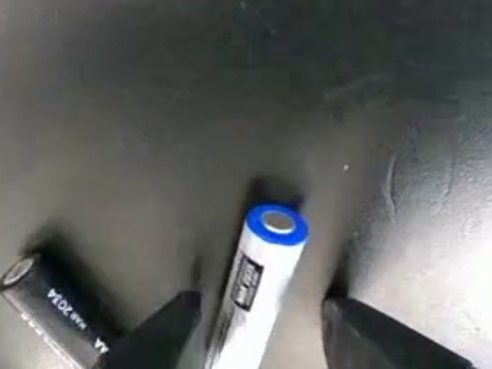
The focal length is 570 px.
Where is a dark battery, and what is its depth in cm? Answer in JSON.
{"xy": [60, 311], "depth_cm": 10.8}
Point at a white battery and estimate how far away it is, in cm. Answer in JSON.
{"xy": [272, 239], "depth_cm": 9.1}
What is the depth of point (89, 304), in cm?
11.7
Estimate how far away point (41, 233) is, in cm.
11.3
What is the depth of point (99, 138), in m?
0.10
